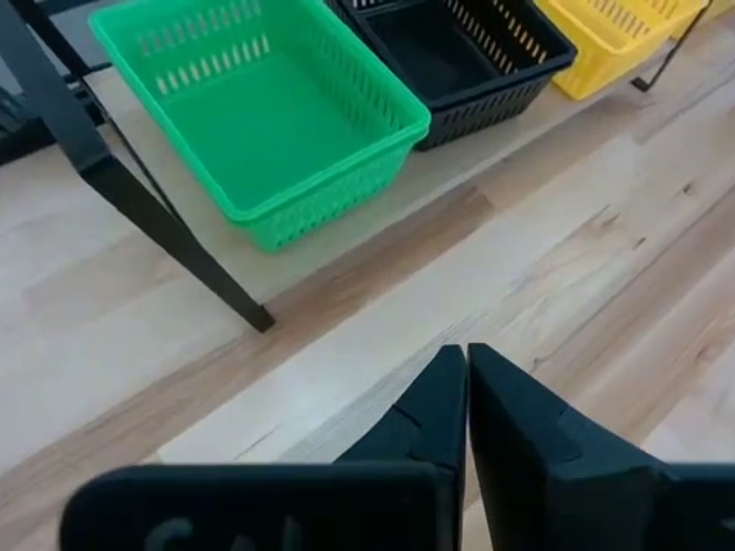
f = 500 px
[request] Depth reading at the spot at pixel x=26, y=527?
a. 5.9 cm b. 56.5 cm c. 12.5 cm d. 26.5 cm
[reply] d
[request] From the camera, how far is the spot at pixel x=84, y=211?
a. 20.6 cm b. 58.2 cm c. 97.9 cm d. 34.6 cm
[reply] d
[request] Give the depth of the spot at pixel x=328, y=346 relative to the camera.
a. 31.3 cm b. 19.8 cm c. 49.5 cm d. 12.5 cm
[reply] a
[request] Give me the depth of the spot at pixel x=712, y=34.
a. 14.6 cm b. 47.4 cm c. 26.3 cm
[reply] b
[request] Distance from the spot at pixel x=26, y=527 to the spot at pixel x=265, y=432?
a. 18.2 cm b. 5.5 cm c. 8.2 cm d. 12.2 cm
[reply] d
